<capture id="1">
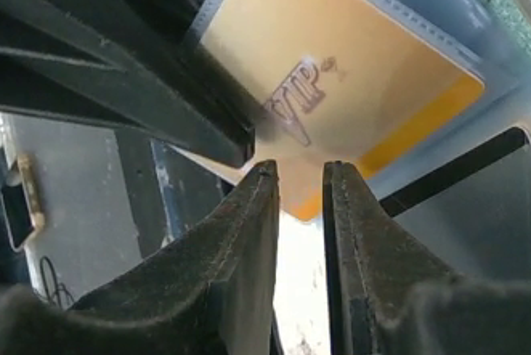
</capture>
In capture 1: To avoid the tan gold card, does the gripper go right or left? left
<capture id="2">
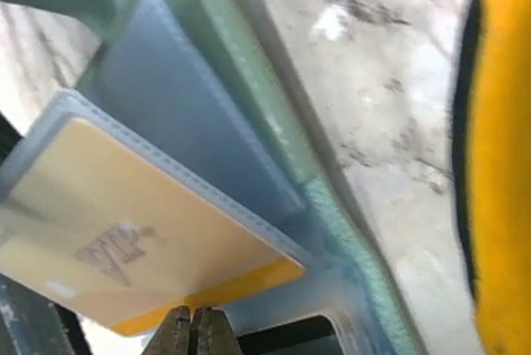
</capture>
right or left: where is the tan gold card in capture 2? left
